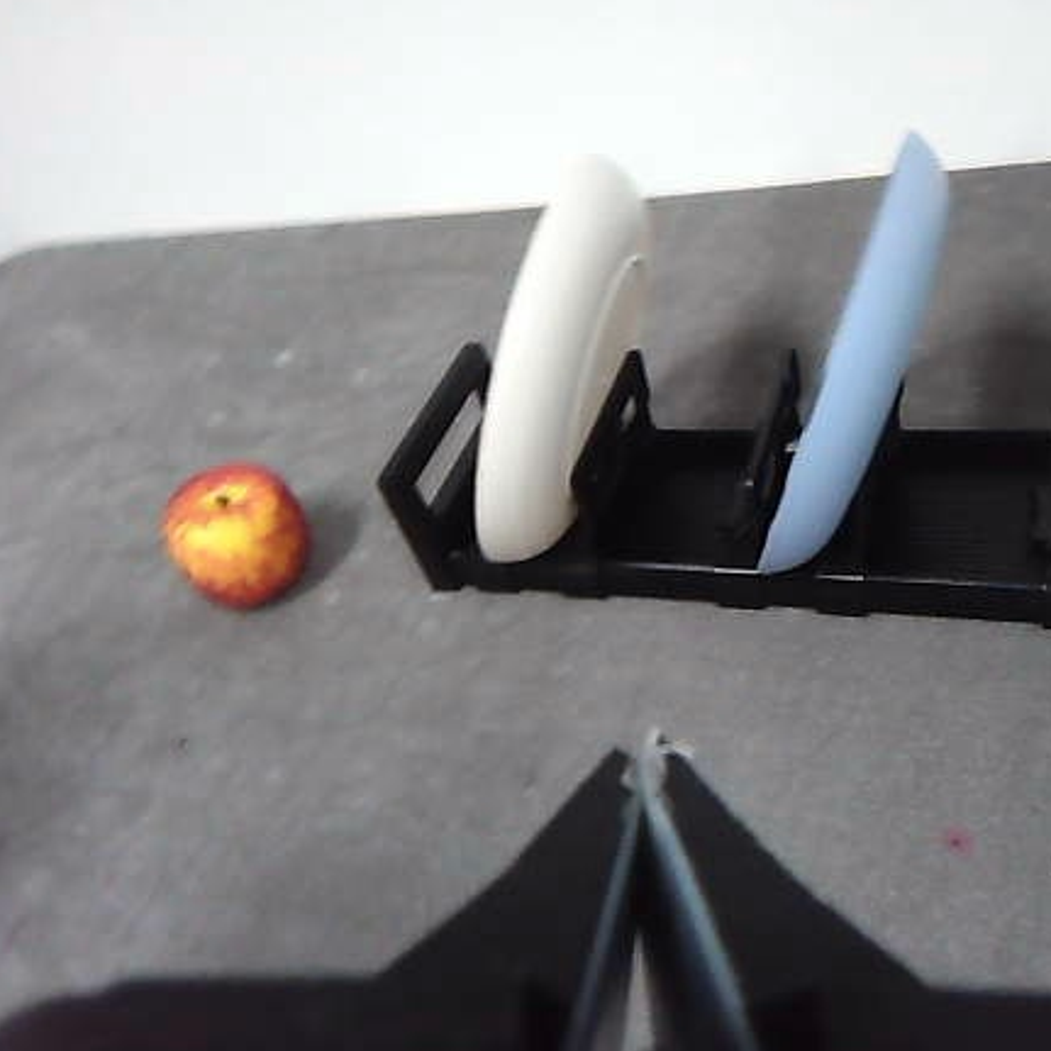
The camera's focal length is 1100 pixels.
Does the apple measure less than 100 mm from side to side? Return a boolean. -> True
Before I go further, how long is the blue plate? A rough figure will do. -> Around 173 mm.
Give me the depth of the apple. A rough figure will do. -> Around 565 mm.
